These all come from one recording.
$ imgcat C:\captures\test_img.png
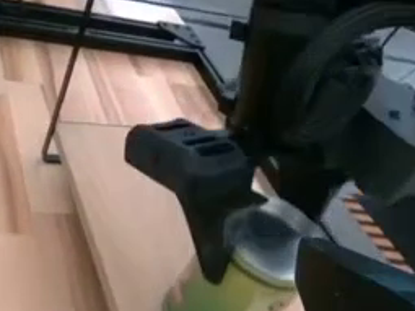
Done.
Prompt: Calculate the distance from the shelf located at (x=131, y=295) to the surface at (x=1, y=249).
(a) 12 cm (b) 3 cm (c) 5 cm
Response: (a)

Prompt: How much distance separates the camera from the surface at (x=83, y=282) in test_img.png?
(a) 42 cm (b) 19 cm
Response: (a)

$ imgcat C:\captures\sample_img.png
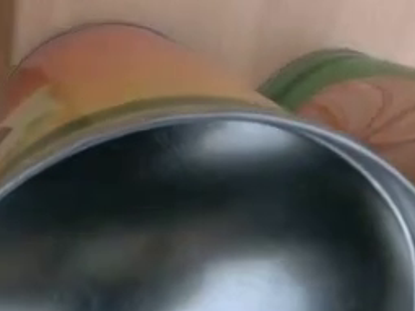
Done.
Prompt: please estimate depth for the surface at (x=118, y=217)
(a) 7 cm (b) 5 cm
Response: (a)

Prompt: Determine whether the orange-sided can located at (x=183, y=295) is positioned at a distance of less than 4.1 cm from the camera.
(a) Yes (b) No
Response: (b)

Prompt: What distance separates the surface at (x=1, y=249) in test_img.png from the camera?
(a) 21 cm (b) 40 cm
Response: (b)

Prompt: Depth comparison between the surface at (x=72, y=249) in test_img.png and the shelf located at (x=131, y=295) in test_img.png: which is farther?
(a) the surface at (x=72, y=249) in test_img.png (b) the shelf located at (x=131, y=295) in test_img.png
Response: (a)

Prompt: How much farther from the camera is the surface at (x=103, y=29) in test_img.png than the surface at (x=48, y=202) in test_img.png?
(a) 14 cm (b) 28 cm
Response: (b)

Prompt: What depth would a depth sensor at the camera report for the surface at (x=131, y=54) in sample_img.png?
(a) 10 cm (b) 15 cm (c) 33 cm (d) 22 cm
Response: (a)

